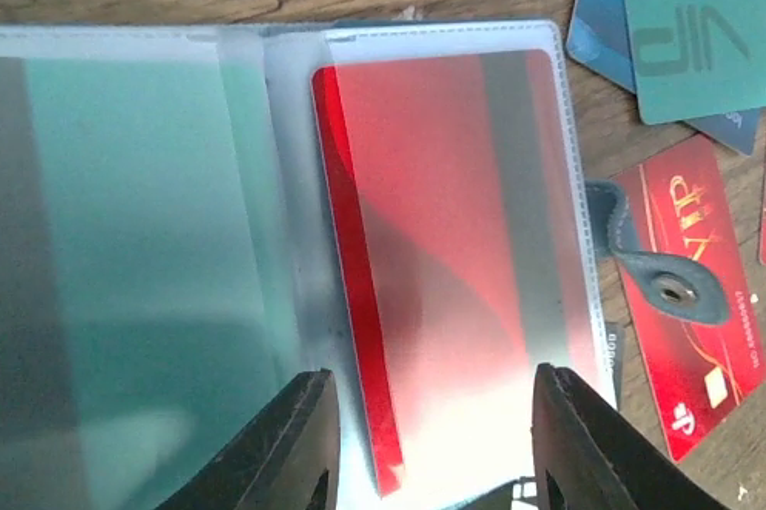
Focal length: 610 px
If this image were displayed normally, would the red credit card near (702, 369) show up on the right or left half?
right
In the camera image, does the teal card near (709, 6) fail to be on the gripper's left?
yes
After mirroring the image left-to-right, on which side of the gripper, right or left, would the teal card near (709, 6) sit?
left
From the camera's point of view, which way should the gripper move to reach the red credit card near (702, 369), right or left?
right
